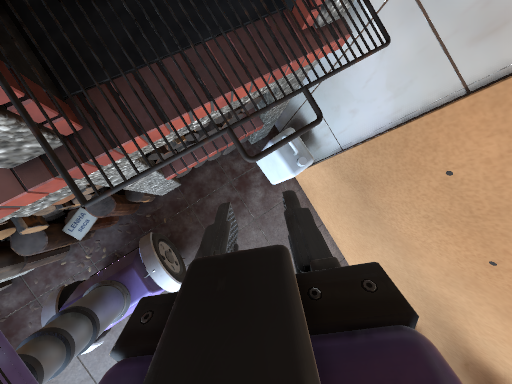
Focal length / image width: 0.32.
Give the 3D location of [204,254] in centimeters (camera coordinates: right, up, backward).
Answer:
(-2.9, -3.5, -10.2)

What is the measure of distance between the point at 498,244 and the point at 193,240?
1.39 m

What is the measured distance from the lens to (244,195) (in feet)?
4.42

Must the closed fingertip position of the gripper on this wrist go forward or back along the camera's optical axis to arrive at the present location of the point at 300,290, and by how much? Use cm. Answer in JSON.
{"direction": "back", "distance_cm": 9.5}

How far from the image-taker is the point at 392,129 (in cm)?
65.5

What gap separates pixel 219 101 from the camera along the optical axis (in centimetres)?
46.4

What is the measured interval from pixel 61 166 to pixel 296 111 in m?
1.12

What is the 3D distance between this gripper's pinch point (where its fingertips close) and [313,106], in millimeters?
237

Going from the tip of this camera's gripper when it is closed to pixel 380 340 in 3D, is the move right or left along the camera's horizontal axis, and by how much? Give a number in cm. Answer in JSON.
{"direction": "right", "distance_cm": 2.9}

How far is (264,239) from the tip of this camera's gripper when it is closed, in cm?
124.4

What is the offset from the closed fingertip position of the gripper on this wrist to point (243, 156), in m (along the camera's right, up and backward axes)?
(-0.022, 0.070, -0.117)

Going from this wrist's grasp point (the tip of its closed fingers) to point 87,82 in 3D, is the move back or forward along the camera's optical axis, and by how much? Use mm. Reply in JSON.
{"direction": "forward", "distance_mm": 238}

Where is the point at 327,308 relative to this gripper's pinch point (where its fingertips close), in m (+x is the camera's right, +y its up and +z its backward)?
(0.019, -0.020, 0.102)

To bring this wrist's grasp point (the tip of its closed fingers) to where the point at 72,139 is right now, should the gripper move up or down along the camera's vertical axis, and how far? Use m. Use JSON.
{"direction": "up", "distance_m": 0.127}

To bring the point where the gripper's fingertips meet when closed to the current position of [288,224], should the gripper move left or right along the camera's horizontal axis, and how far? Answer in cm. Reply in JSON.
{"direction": "right", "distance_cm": 1.7}

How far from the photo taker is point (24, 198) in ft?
1.25

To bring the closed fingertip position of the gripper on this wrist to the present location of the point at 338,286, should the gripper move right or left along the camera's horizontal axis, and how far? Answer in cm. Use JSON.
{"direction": "right", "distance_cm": 2.5}

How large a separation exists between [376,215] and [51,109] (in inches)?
46.40

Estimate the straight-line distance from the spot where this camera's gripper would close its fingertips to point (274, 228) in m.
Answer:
1.25

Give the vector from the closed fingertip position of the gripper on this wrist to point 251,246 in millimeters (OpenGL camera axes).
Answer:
(-36, -385, -1172)
